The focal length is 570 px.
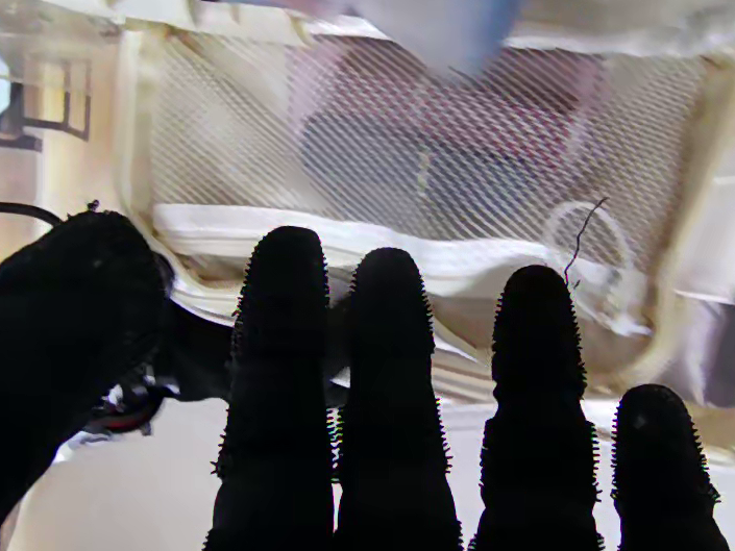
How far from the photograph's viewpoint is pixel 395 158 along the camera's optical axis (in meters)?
0.203

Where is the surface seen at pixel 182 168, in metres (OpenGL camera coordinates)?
(-0.075, 0.044, -0.242)

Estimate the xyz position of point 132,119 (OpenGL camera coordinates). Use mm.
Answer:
(-97, 65, -248)

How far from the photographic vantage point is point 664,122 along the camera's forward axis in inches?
7.00

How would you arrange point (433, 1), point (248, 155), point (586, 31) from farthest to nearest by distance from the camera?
point (248, 155), point (586, 31), point (433, 1)

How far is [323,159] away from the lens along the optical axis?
0.710 ft

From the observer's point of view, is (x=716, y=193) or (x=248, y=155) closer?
(x=716, y=193)

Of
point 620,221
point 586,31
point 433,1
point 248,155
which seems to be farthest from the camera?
point 248,155

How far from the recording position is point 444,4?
0.126 m

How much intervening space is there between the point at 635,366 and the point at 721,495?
35.9 cm

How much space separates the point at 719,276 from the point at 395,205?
0.110m

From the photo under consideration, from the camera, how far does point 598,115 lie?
179 mm

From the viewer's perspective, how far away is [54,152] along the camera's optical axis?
107.5 cm

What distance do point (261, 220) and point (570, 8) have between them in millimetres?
135

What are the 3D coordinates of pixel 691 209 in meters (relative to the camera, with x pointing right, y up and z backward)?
(0.103, 0.021, -0.174)

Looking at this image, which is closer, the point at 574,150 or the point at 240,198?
the point at 574,150

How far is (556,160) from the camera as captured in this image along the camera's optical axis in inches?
7.16

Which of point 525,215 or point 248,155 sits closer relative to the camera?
point 525,215

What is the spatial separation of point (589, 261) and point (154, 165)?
17.8cm

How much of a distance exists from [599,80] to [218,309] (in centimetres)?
17.2

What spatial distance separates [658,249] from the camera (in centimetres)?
17.7

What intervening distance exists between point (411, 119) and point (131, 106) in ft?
0.406

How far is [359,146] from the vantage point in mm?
209
